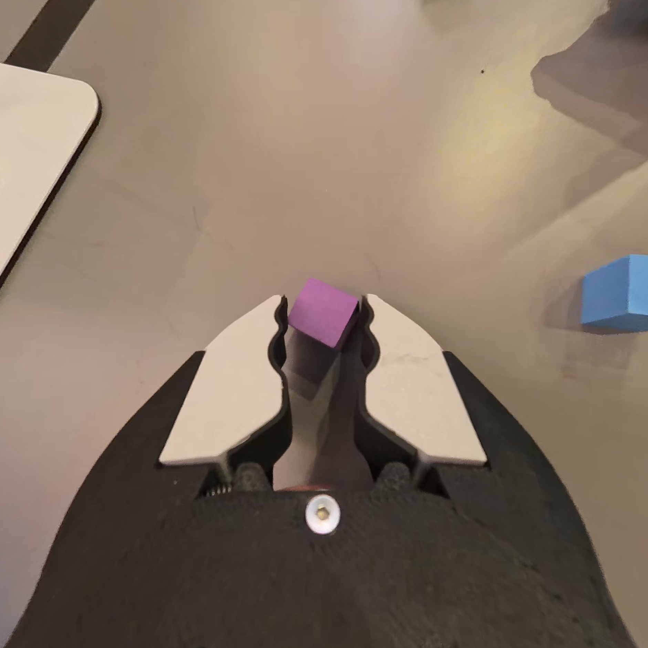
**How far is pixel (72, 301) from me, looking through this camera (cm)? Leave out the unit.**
17.2

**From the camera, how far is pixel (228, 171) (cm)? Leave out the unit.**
17.7

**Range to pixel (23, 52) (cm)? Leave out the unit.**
22.4

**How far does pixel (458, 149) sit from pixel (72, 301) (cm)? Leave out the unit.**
25.0

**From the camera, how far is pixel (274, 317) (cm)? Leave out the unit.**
10.9

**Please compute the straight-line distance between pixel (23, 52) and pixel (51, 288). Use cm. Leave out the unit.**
21.6

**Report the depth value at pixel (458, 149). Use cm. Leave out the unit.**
15.9

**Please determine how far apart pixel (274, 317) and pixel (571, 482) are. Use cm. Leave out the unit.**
14.6

